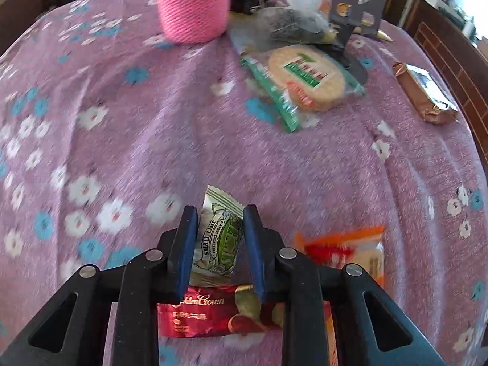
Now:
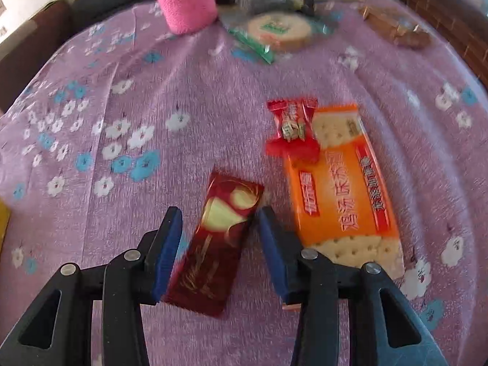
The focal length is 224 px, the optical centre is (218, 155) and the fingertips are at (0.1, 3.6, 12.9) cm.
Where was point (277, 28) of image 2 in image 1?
[306, 75]
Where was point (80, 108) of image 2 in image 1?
[39, 133]
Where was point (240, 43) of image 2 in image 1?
[254, 83]
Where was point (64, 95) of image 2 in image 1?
[22, 106]
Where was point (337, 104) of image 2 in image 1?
[364, 223]
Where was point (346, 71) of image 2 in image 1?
[378, 164]
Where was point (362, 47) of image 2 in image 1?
[392, 122]
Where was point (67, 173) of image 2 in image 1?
[25, 233]
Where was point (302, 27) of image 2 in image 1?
[335, 80]
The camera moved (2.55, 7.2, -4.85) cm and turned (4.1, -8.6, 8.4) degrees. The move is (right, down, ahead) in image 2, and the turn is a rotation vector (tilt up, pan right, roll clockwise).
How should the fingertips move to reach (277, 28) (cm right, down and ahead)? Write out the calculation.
Same point in image 1: (306, 75)
Lens distortion: significant, but it mostly cancels in the depth
Without the rotation = (306, 75) rotated by (-4.1, 8.6, -8.4) degrees = (332, 73)
Parallax in x = 332 − 277 = 55 px
Pixels from centre = 332 − 218 = 114 px
Depth = (focal length × move right − pixels from centre × move ahead) / parallax = (224 × 2.55 − 114 × (-4.85)) / 55 = (571.2 − (-552.9)) / 55 = 1124.1 / 55 = 20.4 cm
Right of the camera ≈ 6.3 cm
Down from the camera ≈ -13.4 cm
From the fingertips = (right, down, depth) − fingertips = (6.3, -13.4, 20.4) − (0.1, 3.6, 12.9) = (6.2, -17.0, 7.5) cm
Between the fingers? no
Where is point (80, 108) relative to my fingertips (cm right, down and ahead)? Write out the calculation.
Same point in image 1: (39, 133)
Lens distortion: too large to triangulate
Depth by eye ≈ 23.0 cm
Right of the camera ≈ -16.7 cm
Down from the camera ≈ -5.7 cm
From the fingertips = (right, down, depth) − fingertips = (-16.7, -5.7, 23.0) − (0.1, 3.6, 12.9) = (-16.8, -9.3, 10.1) cm
Between the fingers? no
